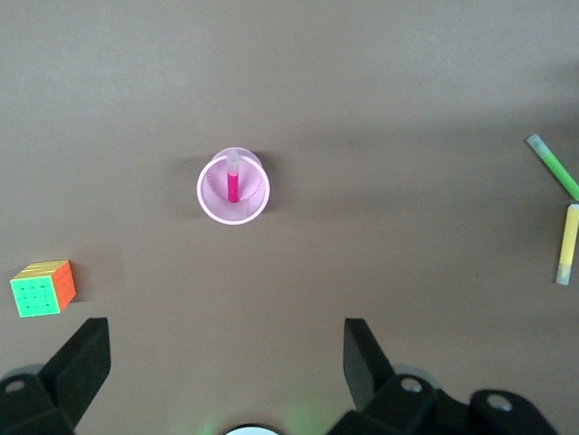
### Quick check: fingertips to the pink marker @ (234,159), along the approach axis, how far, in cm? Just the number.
32.6

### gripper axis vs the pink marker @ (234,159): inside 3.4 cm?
no

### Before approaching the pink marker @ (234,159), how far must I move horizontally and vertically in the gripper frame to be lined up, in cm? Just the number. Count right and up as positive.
(-1.2, 7.3)

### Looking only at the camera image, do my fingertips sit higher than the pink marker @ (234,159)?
no

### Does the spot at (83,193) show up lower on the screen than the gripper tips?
no

